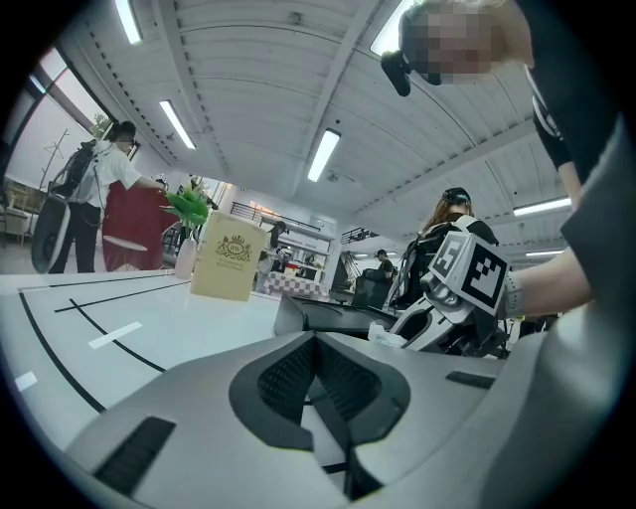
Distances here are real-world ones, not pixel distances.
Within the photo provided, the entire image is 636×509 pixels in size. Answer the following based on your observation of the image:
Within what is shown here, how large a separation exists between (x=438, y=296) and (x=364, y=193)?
11.798 feet

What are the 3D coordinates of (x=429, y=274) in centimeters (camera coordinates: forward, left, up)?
(18.0, -15.5, -3.0)

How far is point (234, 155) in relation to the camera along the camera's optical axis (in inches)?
108.72

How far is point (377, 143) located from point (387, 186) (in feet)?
3.588

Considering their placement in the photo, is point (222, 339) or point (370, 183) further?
point (370, 183)

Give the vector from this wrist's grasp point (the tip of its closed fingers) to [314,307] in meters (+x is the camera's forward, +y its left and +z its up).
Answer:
(0.174, 0.016, -0.052)

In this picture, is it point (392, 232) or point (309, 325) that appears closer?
point (309, 325)

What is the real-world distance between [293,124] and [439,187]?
2771mm

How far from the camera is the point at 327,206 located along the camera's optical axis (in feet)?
14.020

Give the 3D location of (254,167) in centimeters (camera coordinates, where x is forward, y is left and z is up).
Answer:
(311.2, 150.4, 204.0)

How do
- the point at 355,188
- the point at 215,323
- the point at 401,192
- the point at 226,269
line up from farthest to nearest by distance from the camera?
the point at 355,188, the point at 401,192, the point at 226,269, the point at 215,323

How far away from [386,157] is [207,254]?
273.5 cm

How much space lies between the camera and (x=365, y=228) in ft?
14.464

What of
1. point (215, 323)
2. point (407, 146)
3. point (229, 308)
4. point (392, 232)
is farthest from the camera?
point (392, 232)

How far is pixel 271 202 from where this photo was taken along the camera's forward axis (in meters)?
5.463

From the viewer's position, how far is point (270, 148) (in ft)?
8.010

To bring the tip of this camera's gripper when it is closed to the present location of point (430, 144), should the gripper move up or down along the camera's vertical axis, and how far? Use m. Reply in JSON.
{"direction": "up", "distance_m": 1.586}

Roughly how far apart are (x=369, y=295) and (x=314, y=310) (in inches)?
76.72

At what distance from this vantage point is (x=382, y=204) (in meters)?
3.239

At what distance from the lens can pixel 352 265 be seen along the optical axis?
16.952 ft

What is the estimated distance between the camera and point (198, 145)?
229.4 cm

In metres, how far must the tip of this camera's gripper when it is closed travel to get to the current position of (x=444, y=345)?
0.149

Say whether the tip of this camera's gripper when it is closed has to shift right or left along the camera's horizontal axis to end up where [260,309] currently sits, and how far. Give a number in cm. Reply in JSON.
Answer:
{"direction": "left", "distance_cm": 16.8}

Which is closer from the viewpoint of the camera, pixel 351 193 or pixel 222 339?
pixel 222 339

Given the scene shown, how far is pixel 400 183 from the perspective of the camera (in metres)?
2.570

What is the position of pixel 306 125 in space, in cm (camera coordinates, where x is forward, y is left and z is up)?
(183.3, 17.9, 190.5)

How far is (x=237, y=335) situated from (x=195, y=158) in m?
4.633
